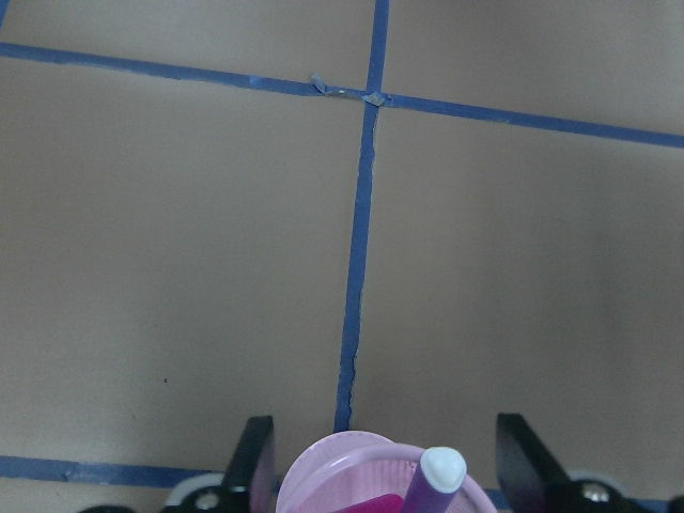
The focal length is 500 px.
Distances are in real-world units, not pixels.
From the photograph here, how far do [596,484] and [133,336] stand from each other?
0.241 m

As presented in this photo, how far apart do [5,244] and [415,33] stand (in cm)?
29.1

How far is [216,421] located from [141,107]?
196 millimetres

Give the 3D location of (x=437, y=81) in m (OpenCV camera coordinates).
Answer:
(0.063, -0.121, 0.338)

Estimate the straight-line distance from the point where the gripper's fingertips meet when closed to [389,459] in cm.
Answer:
4.4

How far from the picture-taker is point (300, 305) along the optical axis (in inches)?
11.40

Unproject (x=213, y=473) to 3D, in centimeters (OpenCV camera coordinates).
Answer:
(-6.9, 11.3, 26.1)

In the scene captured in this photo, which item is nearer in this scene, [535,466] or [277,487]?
[535,466]

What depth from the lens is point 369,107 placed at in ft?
1.073

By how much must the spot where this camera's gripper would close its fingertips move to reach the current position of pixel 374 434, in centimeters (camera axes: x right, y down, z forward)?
(0.4, 3.8, 10.9)

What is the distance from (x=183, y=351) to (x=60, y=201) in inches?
4.53

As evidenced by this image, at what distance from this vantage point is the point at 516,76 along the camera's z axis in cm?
34.6

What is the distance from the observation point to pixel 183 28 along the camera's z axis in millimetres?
327

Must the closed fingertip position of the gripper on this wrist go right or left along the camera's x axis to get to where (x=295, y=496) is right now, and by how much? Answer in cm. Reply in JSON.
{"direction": "left", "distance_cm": 3.0}

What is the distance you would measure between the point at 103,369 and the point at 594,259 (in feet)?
0.989

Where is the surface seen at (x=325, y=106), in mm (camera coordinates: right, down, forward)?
(-13, -99, 324)

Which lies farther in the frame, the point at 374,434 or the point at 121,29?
the point at 121,29

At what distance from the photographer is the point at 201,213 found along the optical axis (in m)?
0.297

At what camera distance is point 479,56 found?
34.7 centimetres

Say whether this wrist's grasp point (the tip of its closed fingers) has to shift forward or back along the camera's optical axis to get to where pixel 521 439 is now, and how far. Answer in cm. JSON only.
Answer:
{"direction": "back", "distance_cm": 2.8}

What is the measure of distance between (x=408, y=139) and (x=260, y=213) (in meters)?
0.109

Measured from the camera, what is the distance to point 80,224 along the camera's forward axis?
0.287m

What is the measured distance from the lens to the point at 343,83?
1.081 ft

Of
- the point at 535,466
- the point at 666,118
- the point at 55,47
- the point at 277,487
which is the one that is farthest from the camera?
the point at 666,118

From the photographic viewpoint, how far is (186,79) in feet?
1.044

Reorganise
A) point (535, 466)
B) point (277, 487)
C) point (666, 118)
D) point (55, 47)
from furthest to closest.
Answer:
1. point (666, 118)
2. point (55, 47)
3. point (277, 487)
4. point (535, 466)

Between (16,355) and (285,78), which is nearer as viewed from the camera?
(16,355)
